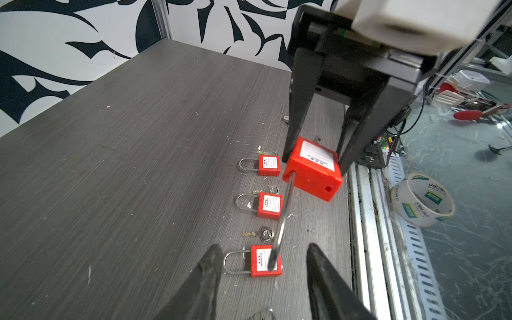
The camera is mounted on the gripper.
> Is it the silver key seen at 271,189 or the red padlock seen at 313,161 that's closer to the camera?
The red padlock.
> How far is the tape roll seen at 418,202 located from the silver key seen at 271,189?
About 10.6 in.
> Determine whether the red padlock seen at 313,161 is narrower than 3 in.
Yes.
